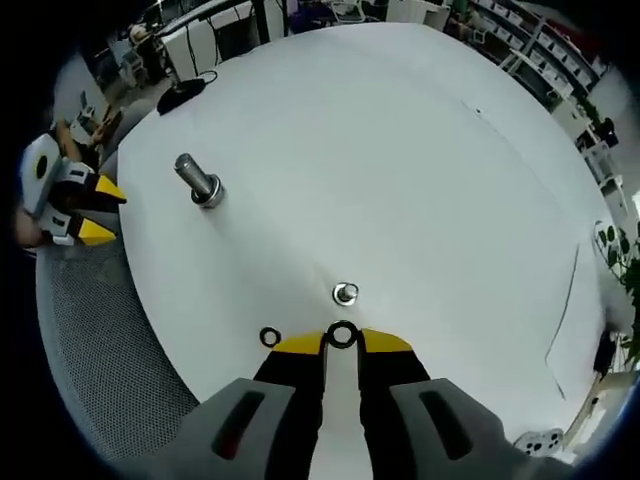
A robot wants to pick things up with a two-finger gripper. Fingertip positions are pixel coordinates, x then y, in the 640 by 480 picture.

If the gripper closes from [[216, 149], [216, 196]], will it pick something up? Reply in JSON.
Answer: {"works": false, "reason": "slips"}

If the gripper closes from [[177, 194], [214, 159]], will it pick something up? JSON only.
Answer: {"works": true}

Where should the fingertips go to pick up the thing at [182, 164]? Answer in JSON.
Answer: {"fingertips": [[185, 195], [210, 165]]}

